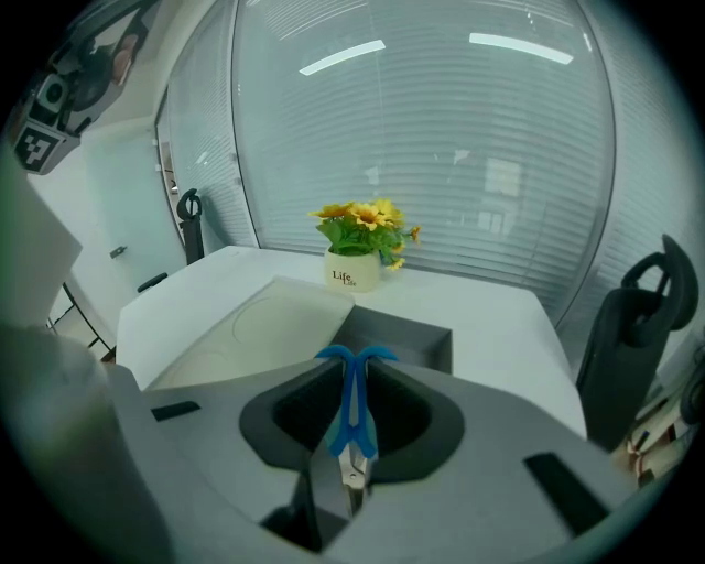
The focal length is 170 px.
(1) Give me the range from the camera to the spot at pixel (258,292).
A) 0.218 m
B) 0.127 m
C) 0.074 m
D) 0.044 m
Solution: A
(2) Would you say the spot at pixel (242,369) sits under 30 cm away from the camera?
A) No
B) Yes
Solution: B
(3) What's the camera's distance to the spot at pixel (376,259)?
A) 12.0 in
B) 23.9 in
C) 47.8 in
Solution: A
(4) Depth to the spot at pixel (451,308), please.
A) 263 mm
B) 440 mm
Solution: A
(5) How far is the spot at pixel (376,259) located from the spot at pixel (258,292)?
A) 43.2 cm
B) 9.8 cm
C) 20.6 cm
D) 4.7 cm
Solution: C
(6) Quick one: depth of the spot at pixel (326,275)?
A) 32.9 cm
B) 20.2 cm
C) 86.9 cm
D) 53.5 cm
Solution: A
